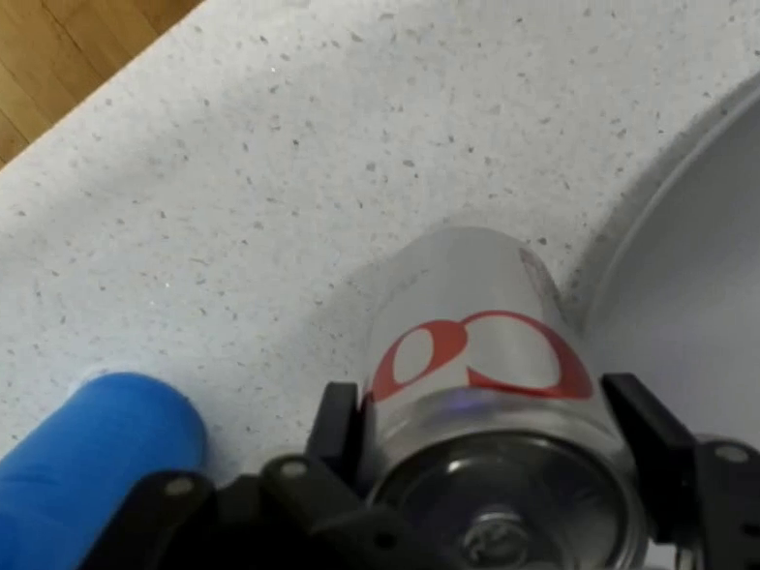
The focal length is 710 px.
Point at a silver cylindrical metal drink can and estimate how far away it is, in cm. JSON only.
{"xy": [499, 463], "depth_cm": 13.3}
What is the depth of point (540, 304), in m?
0.17
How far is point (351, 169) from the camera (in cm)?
23.1
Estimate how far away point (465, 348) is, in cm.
15.0
